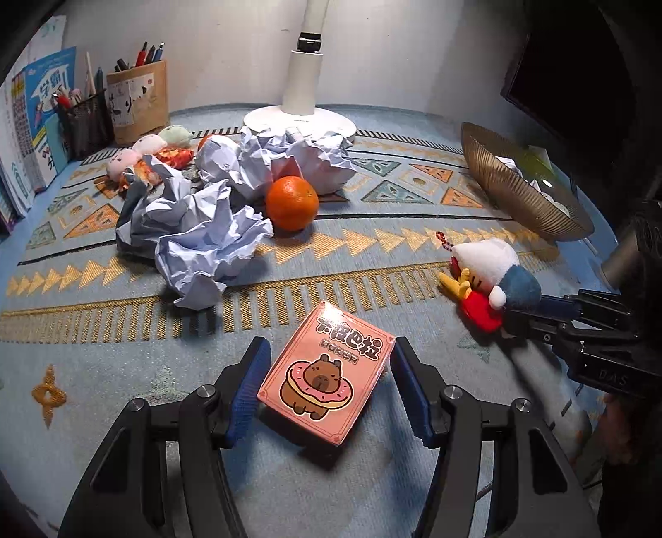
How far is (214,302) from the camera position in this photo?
0.13 metres

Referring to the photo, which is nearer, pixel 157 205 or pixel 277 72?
pixel 157 205

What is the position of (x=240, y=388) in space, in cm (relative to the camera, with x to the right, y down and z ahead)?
(-3.0, 3.9, 7.8)

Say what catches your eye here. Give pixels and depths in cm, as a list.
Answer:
- toy (490,275): 15.7 cm
- ribbed brown basket (517,190): 21.8 cm
- pink card box (327,375): 9.8 cm
- mandarin (292,203): 16.3 cm

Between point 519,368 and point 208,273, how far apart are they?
0.725 feet

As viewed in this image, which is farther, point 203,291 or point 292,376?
point 203,291

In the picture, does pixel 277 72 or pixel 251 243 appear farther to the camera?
pixel 277 72

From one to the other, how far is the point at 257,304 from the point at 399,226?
138 millimetres

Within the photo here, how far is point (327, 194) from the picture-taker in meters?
0.23

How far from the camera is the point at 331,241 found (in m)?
0.19

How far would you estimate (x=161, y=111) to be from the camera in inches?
9.86

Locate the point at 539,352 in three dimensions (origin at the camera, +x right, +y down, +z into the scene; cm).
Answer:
(18.3, 6.7, 15.5)

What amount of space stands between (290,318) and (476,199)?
0.29 metres

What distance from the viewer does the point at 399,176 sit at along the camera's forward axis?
0.907 feet

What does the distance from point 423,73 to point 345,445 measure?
559 mm

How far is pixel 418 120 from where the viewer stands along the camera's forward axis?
42.6cm

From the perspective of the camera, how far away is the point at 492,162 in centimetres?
23.0

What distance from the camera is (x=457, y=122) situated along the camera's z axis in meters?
0.45
